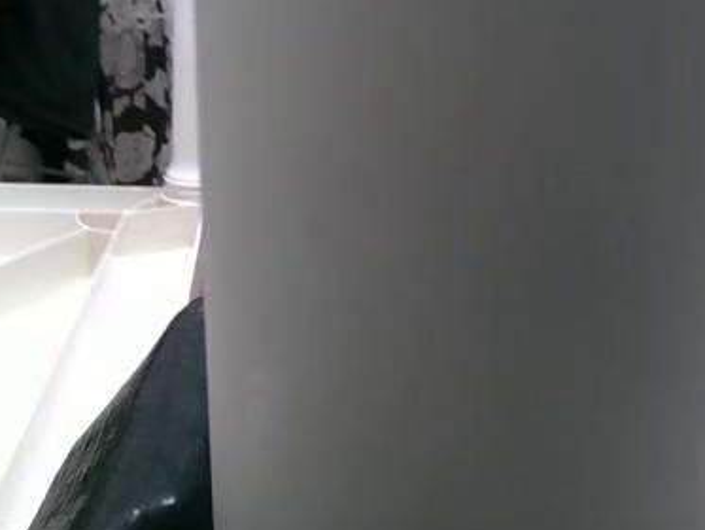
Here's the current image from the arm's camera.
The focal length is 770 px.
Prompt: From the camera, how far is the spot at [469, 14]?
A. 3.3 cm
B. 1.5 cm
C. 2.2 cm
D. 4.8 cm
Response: D.

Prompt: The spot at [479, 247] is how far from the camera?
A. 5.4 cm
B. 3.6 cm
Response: A.

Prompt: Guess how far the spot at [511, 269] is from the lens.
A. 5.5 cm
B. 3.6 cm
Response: A.

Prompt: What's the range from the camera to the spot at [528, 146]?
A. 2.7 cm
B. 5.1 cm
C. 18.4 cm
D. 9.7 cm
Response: B.

